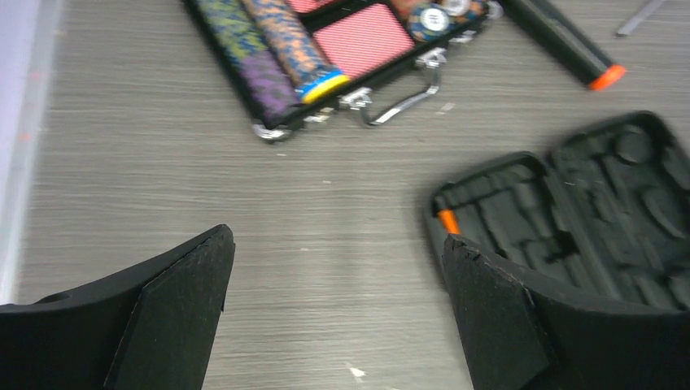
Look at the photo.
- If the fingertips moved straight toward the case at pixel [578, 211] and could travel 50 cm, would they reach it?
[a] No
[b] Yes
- [b] Yes
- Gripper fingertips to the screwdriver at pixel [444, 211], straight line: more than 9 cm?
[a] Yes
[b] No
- [a] Yes
